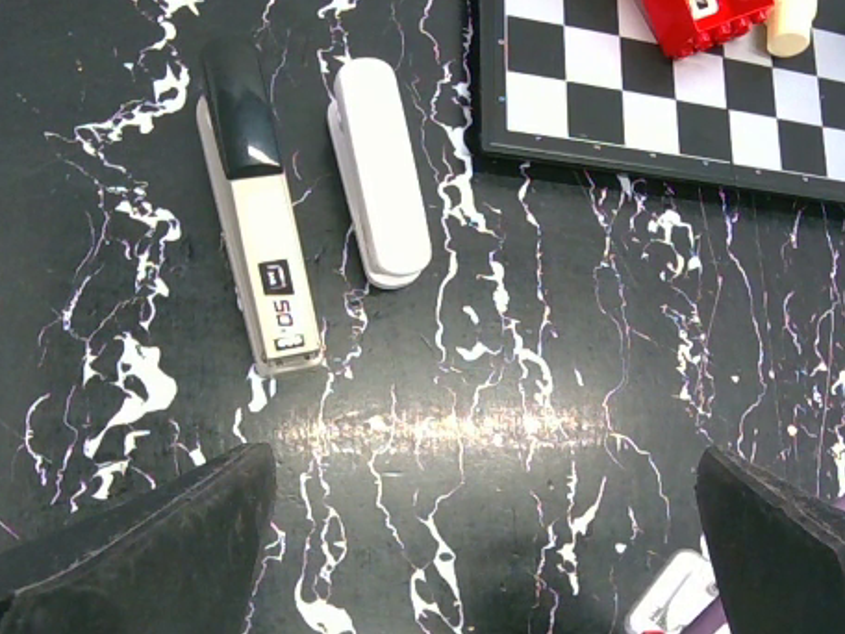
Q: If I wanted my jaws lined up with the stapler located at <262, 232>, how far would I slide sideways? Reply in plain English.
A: In the left-right direction, the stapler located at <262, 232> is displaced from the claw by 10.2 centimetres to the left.
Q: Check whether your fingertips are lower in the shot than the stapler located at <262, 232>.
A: Yes.
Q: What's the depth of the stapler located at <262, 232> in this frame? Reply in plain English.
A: The stapler located at <262, 232> is at a depth of 32.2 centimetres.
